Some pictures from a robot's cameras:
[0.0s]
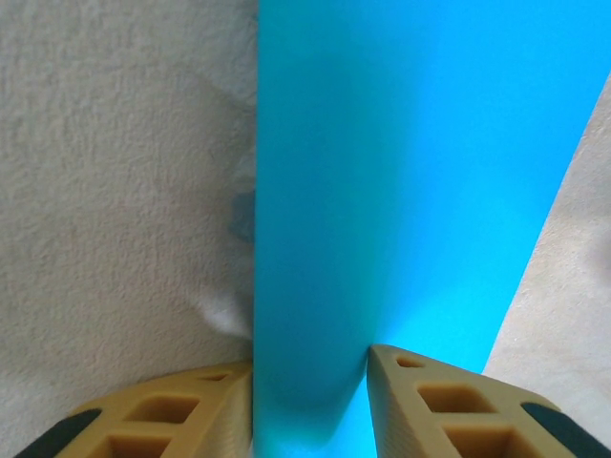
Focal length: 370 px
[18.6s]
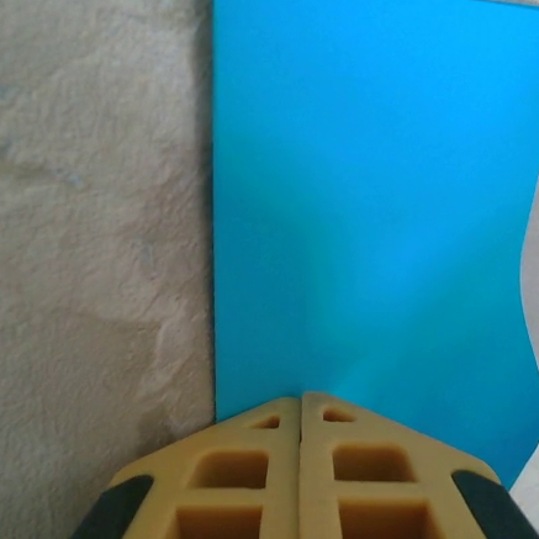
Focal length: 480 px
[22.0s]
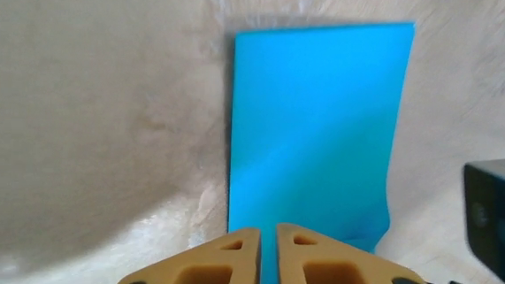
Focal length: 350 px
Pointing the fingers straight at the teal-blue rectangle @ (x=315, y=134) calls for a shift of 1.9 cm to the right and 0.8 cm up.
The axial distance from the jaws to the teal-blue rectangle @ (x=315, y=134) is 4.5 cm.
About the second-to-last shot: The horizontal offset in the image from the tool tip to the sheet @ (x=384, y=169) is 1.5 cm to the right.
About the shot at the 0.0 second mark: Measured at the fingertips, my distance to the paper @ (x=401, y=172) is 5.2 cm.
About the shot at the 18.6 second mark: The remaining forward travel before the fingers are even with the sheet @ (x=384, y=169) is 1.4 cm.
